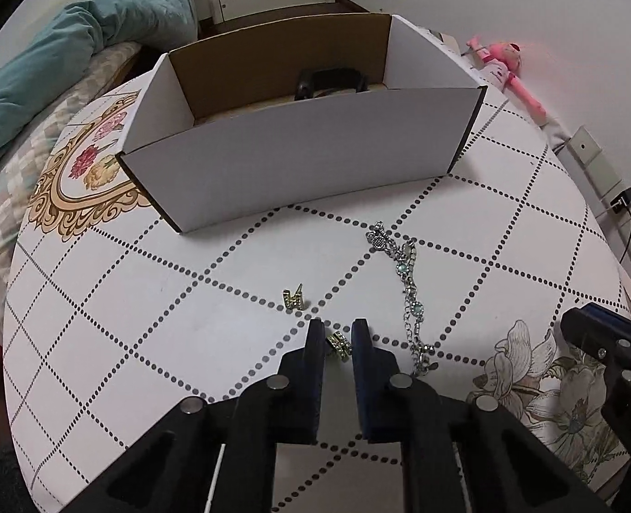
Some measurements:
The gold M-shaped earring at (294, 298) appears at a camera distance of 5.4 in.
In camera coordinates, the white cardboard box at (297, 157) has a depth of 5.0 in.
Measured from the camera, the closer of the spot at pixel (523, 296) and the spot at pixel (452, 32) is the spot at pixel (523, 296).
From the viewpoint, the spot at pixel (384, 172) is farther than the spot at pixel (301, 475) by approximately 1.9 in.
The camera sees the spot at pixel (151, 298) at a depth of 5.6 in.
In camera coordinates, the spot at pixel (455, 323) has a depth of 5.0 in.
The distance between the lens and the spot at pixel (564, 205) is 5.9 in.
